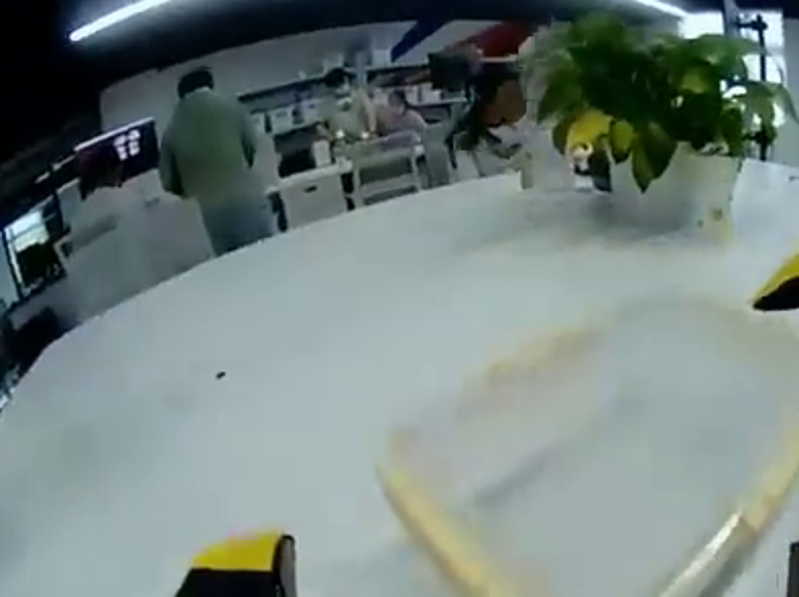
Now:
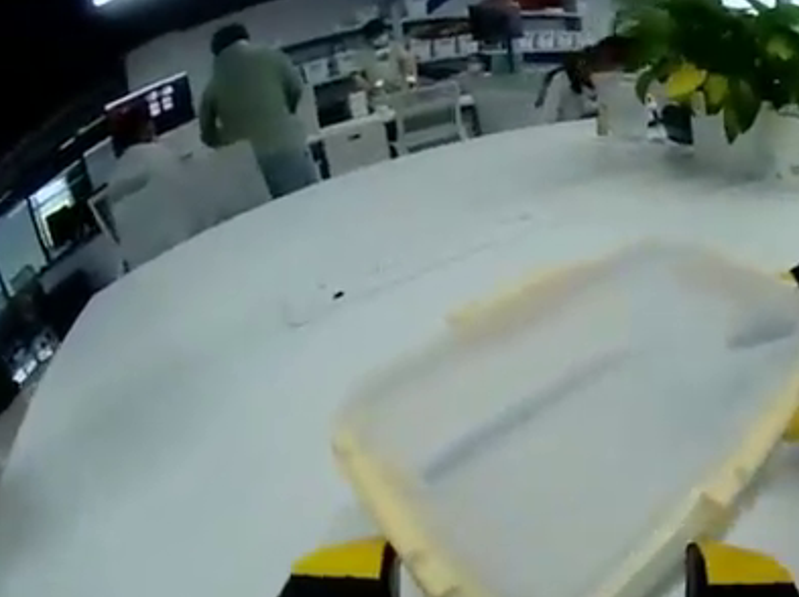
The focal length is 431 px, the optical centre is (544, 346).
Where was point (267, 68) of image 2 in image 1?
[225, 117]
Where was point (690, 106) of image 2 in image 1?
[603, 153]
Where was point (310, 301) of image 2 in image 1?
[201, 379]
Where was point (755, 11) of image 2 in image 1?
[670, 46]
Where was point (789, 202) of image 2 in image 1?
[714, 249]
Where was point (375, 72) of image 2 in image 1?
[336, 122]
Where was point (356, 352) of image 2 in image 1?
[221, 437]
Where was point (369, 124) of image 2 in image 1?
[325, 176]
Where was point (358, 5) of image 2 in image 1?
[325, 52]
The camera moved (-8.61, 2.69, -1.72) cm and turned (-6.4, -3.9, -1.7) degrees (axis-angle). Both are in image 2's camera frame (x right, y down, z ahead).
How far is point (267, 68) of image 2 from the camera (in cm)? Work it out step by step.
Match in image 1: (225, 117)
Lens distortion: too large to triangulate
Depth ≈ 144.5 cm
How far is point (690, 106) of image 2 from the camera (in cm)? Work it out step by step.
Match in image 1: (603, 153)
Lens distortion: too large to triangulate
Depth ≈ 54.6 cm
